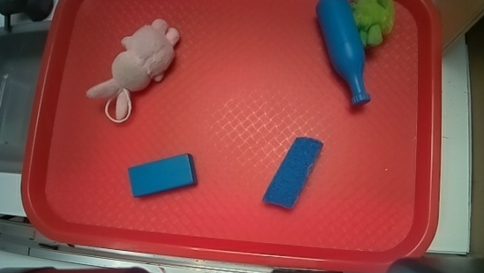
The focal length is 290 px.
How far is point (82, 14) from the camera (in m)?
0.311
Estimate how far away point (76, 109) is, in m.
0.302
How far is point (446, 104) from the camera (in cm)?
29.1
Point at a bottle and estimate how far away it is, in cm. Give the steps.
Position in the image: (342, 39)
Opposite edges: (328, 55), (361, 44)
Span in pixels = sqrt((361 - 328)^2 + (55 - 44)^2) = 35 px
True span: about 3.1 cm
Depth = focal length * true span / span in pixels = 290 * 3.1 / 35 = 25.7 cm
